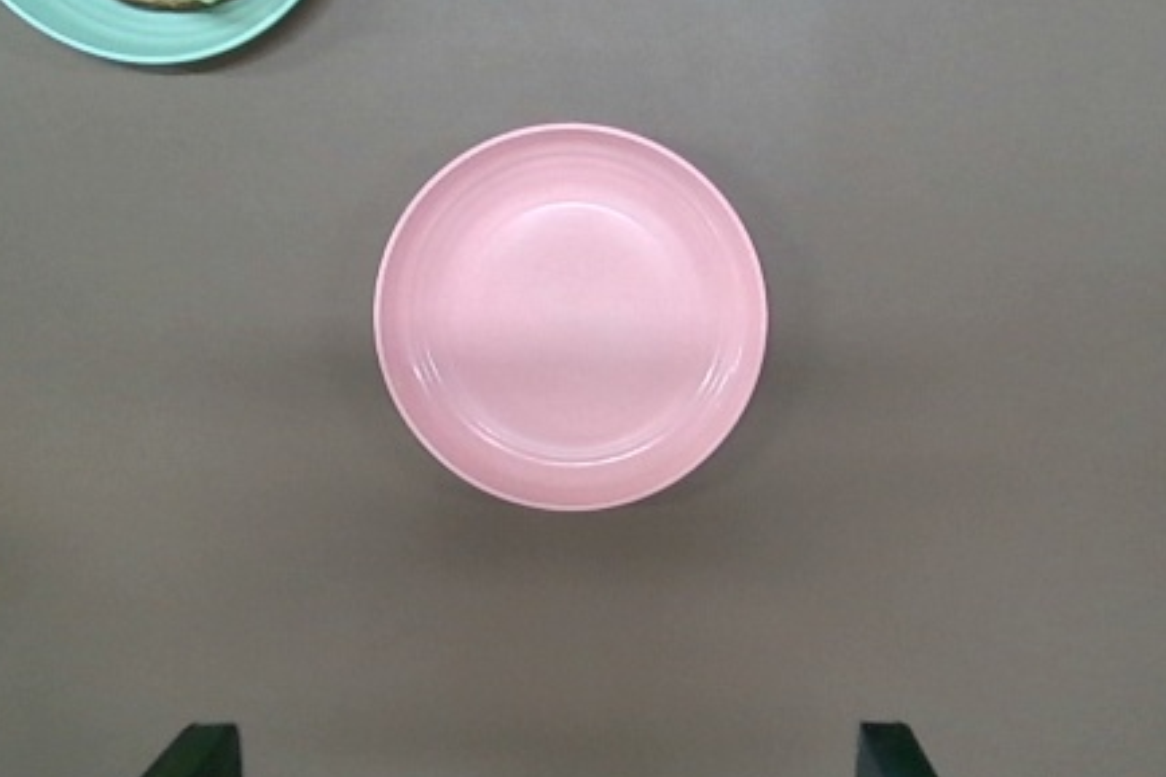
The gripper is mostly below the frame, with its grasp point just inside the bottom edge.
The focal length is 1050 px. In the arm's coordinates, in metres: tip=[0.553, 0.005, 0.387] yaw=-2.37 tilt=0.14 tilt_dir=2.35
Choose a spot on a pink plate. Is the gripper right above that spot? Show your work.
Pink plate: pixel (573, 315)
Where the gripper would land: (596, 304)
Gap right in the image ≈ -0.013 m
Gap up in the image ≈ -0.006 m
Image right, in the arm's axes = (cos(yaw), sin(yaw)) = (cos(-2.37), sin(-2.37)) = (-0.717, -0.697)
Image up, in the arm's axes = (-sin(yaw), cos(yaw)) = (0.697, -0.717)
Move = gap right · image right + gap up · image up = -0.013 · (-0.717, -0.697) + (-0.006) · (0.697, -0.717) = (0.005, 0.013) m
Target = tip + move = (0.553, 0.005) + (0.005, 0.013) = (0.558, 0.018) m
Distance to move = √(0.005² + 0.013²) = 0.014 m
Lined up (within 0.02 m)? 0.014 < 0.02, so yes
